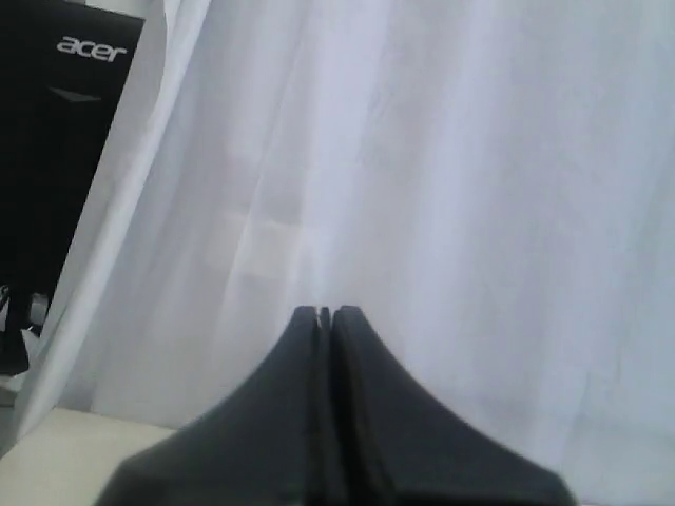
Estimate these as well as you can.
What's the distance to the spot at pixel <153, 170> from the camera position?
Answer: Roughly 26.6 inches.
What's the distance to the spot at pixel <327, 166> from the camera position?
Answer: Roughly 26.8 inches.
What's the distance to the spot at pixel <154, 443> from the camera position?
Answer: Roughly 25.7 inches.
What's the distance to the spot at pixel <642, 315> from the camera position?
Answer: Roughly 28.3 inches.
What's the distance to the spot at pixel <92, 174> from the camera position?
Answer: Roughly 30.7 inches.
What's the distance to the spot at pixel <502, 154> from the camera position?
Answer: Roughly 27.4 inches.
